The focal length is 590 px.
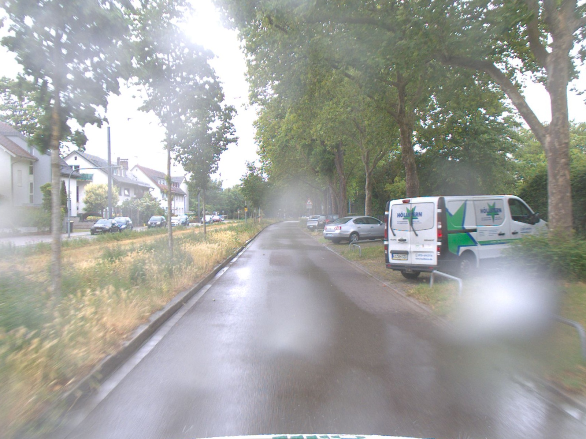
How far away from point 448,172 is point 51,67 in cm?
2760

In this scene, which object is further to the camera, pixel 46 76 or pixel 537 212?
pixel 537 212

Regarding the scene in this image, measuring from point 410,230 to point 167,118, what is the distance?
21.0 ft

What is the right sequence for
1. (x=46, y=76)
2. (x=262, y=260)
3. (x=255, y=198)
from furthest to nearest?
(x=255, y=198) > (x=262, y=260) > (x=46, y=76)

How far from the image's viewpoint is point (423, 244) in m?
13.7

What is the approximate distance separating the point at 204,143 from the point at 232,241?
188 inches

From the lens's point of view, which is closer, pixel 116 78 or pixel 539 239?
pixel 116 78

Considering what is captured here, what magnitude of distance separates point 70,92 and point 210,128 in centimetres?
1350

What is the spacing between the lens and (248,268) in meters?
17.3

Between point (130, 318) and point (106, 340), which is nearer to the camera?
point (106, 340)

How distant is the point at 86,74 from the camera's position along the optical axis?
723 centimetres

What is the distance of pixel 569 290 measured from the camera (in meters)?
10.2

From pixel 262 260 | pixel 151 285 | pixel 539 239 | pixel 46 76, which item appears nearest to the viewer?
pixel 46 76

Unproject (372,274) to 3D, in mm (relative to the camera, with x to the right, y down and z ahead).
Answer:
(2161, 1433, 16189)

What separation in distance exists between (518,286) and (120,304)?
23.5ft

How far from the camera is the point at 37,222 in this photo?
49.4 metres

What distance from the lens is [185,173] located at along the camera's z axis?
22.4 m

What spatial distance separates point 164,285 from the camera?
11.3 m

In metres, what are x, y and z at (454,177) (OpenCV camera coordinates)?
(8.77, -2.15, 32.22)

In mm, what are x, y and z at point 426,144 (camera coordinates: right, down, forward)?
(7933, -4231, 35081)

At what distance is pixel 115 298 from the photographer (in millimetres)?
7615

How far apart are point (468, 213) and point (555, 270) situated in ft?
8.16

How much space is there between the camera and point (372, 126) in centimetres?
3180
